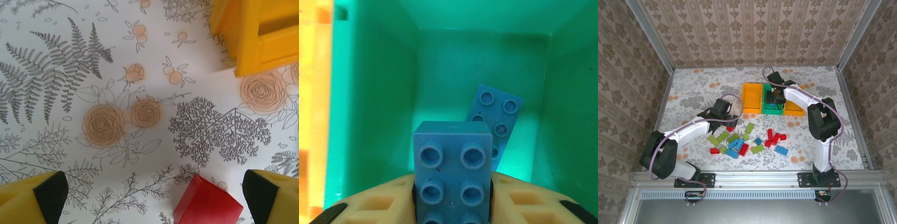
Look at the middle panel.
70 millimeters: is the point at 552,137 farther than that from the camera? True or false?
true

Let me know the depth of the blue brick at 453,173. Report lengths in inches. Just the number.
2.9

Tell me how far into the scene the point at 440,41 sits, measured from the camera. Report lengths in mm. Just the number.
142

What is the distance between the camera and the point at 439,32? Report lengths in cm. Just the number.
14.2

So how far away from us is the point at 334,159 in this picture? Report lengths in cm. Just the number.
7.7

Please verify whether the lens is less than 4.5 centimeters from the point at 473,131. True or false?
false

